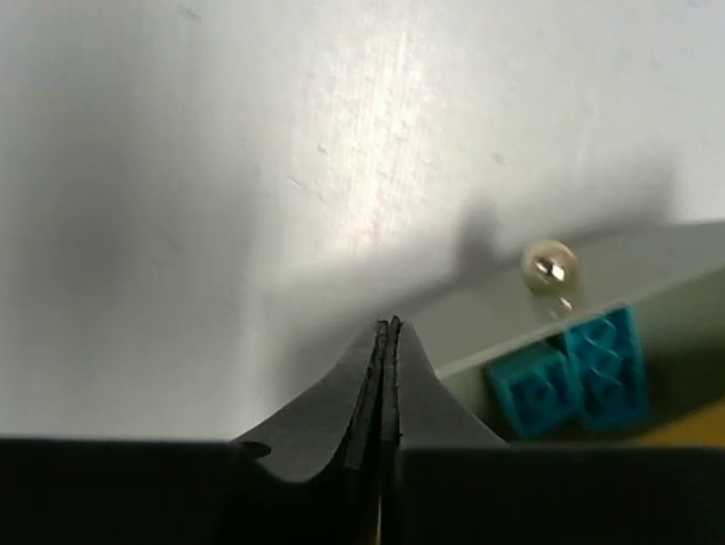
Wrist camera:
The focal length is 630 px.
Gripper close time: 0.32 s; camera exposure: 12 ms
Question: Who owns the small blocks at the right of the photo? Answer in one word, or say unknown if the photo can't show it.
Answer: Unknown

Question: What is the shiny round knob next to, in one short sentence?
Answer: The shiny round knob is next to the teal blocks.

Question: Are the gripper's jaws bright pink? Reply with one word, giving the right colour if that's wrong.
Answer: Grey

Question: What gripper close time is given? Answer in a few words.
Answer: 0.32 s

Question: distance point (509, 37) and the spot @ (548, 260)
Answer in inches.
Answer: 4.4

